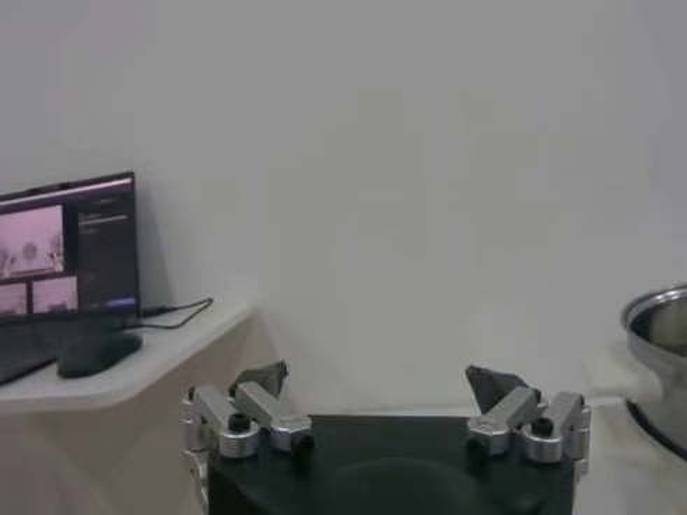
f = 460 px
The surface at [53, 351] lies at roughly 62.6 centimeters from the camera.
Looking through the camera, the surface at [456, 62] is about 67.4 centimeters away.
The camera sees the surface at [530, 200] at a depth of 67.2 centimeters.
